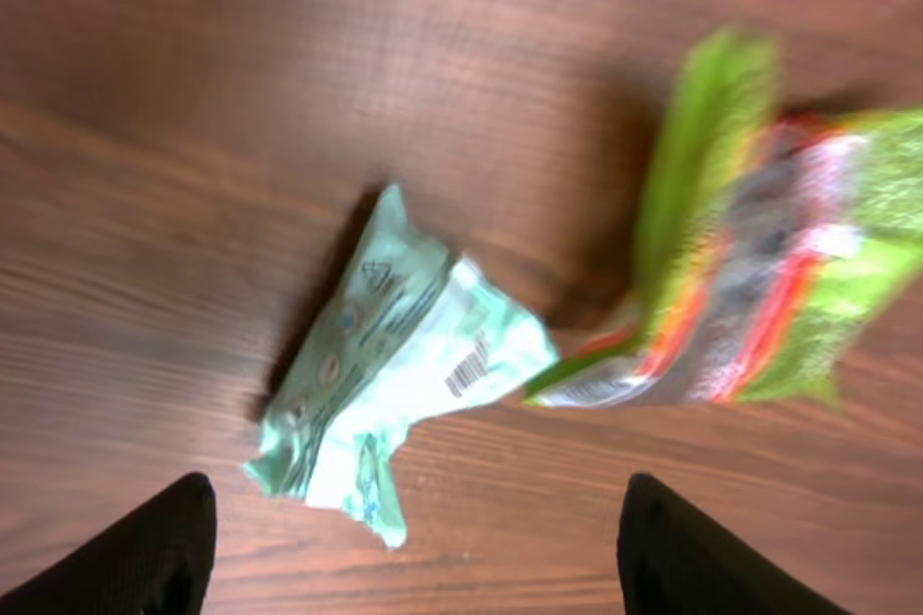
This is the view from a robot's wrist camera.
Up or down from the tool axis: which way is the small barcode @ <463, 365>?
down
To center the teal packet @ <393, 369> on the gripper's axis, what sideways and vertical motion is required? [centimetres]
left by 0.5 cm / down by 2.3 cm
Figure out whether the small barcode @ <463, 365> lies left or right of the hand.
right
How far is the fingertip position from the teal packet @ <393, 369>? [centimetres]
8.4 cm
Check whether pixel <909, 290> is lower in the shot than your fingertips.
no
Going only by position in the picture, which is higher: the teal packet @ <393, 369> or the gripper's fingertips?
the teal packet @ <393, 369>
